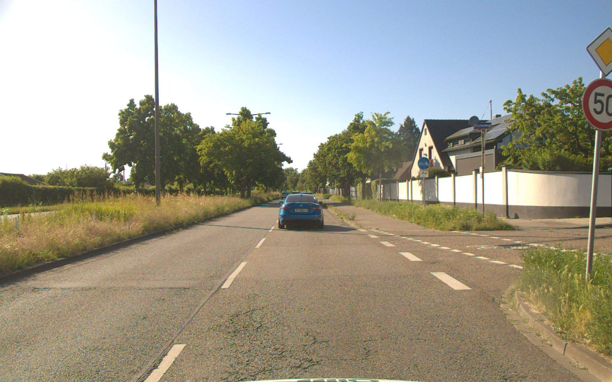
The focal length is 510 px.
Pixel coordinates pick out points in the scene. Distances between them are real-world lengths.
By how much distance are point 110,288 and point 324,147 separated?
63.3 metres

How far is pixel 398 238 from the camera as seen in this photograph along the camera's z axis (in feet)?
53.1

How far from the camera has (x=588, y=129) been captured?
2043 cm

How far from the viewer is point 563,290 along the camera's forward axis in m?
5.70

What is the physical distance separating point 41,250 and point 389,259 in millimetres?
7200

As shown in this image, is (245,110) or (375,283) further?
(245,110)

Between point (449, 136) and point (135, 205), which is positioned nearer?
point (135, 205)

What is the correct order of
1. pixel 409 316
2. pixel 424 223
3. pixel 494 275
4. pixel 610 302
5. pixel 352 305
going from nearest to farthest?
pixel 610 302 → pixel 409 316 → pixel 352 305 → pixel 494 275 → pixel 424 223

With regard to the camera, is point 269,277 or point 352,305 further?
point 269,277

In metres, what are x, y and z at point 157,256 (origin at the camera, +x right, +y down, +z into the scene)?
(-3.63, 1.55, 12.18)

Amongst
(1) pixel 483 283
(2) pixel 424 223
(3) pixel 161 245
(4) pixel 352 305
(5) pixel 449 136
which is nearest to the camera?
(4) pixel 352 305

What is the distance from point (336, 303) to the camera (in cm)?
684

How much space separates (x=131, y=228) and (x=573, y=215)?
51.5 ft

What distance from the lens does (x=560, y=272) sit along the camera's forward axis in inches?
251

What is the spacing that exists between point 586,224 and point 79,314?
1574 centimetres

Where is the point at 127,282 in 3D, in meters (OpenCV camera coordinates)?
(-3.01, 1.48, 8.47)

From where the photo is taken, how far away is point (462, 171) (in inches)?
1236

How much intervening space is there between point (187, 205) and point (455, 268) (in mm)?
22191

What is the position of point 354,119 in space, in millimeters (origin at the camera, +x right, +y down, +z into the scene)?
(4640, -6943, 54503)

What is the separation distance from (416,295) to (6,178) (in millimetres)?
60914

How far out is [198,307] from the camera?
6.75 meters

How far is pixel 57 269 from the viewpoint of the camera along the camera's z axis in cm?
1004

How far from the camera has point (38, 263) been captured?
10.1m
